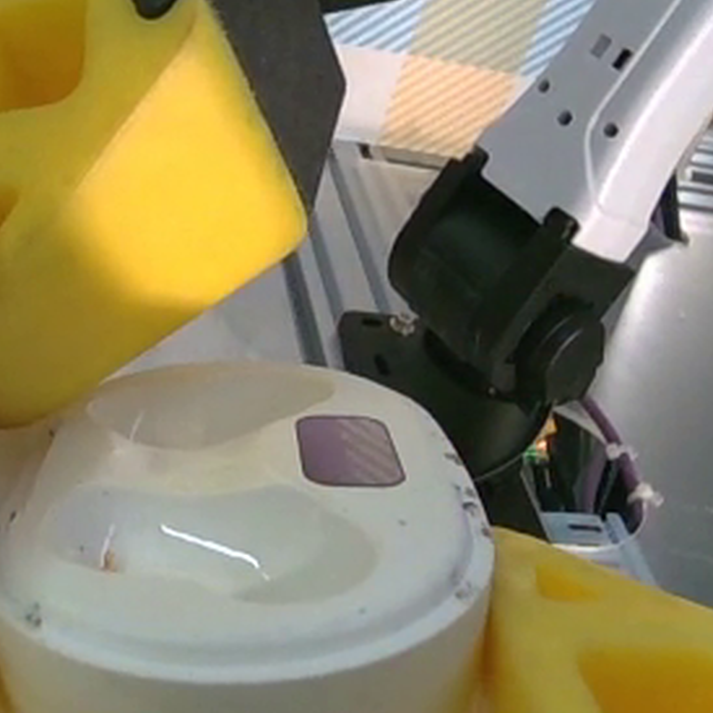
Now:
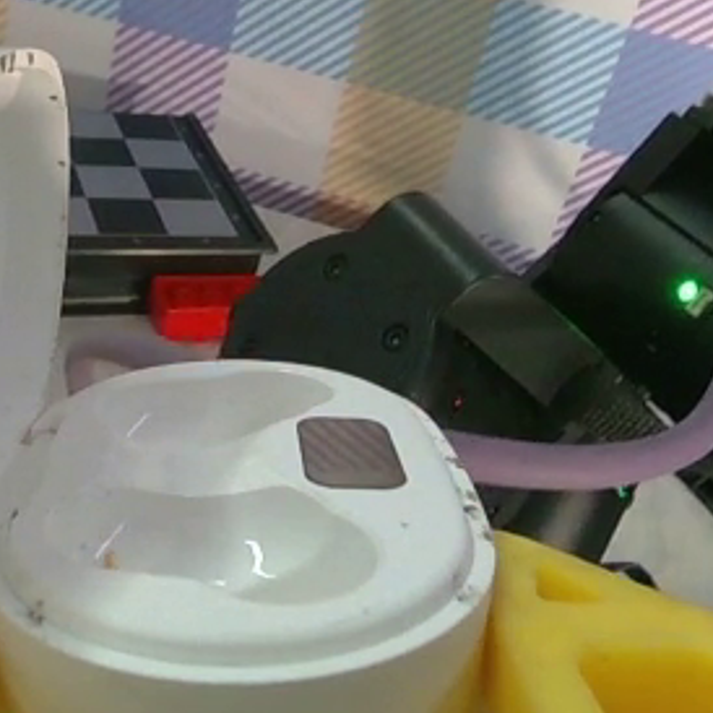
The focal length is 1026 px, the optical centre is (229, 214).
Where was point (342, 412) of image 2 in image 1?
moved
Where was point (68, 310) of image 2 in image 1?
out of view
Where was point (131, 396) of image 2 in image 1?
moved
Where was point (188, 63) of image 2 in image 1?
out of view
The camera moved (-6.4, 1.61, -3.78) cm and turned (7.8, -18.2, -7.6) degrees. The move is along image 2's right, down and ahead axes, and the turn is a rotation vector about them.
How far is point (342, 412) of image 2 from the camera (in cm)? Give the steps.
In image 1: it moved, so can't triangulate
Depth: about 9.0 cm
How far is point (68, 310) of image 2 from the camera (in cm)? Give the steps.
In image 1: out of view, so can't triangulate
Depth: about 55.8 cm
